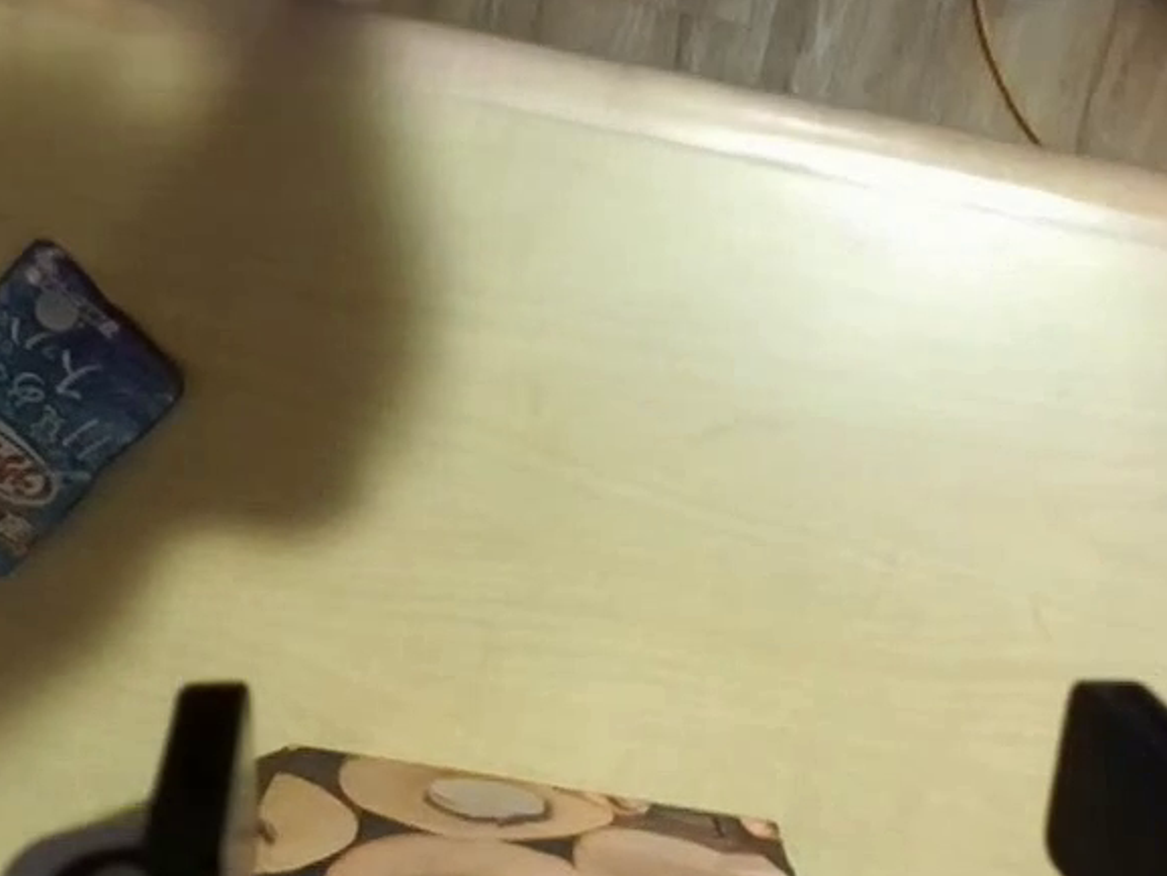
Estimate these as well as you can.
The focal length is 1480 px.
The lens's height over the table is 58.1cm.
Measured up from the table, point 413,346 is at 0.0cm.
